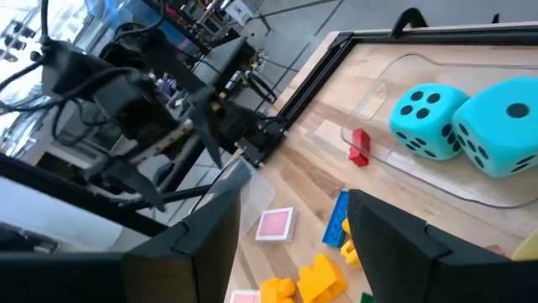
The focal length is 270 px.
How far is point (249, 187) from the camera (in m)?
0.737
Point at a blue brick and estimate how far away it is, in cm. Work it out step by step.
Location: (334, 235)
Edge pixels: (331, 245), (348, 193)
Size in pixels = √((348 − 331)² + (245 − 193)²) = 55 px
Real size ≈ 9.2 cm
Distance = focal length × real size / size in pixels = 270 × 9.2 / 55 = 45.2 cm
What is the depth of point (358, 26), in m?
2.478
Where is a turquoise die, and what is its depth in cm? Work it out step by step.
Location: (426, 106)
Edge pixels: (422, 156), (432, 83)
Size in pixels = √((432 − 422)² + (156 − 83)²) = 74 px
Real size ≈ 10.4 cm
Distance = focal length × real size / size in pixels = 270 × 10.4 / 74 = 37.9 cm
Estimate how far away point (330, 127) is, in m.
0.624
